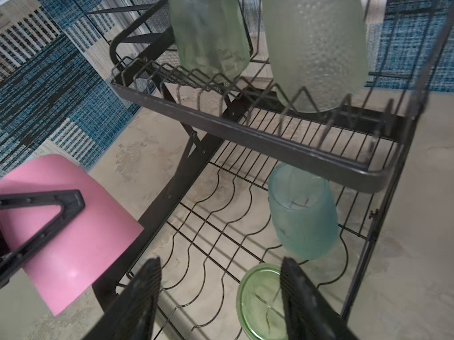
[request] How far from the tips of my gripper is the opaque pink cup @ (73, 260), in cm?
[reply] I estimate 13.1 centimetres.
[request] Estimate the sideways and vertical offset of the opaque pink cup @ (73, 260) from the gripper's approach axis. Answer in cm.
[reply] The gripper should go 10.6 centimetres left and 5.7 centimetres down.
